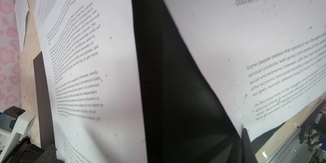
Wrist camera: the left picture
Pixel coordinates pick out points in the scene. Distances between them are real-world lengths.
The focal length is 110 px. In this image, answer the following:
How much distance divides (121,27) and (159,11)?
3.1cm

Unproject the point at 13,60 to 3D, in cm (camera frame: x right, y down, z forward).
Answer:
(-39.2, -11.0, 70.2)

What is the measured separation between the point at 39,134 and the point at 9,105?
1.451ft

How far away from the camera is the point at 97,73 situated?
10.0cm

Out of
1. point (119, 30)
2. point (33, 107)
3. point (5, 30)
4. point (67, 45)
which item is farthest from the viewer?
point (5, 30)

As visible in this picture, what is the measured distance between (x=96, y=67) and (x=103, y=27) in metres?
0.032

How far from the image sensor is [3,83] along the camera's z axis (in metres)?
0.687

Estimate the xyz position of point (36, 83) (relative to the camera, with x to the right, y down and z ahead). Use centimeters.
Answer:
(-13.9, 0.6, 36.7)

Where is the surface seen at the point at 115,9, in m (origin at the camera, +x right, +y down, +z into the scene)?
(0.026, -0.050, 0.084)

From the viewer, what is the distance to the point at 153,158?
84mm

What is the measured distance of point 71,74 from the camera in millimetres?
151

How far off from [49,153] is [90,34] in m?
0.100

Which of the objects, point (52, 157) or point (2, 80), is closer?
point (52, 157)

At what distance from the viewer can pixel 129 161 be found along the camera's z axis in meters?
0.091

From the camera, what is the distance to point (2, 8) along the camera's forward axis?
66.0cm

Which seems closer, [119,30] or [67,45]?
[119,30]

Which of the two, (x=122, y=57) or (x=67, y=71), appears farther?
(x=67, y=71)

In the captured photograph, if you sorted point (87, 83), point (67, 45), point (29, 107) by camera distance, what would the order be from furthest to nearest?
point (29, 107)
point (67, 45)
point (87, 83)

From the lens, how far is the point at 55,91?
0.721 ft

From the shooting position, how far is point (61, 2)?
0.171 metres

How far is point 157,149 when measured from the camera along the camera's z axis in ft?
0.269

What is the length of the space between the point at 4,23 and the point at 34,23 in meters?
0.431

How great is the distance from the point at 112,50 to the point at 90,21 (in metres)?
0.040
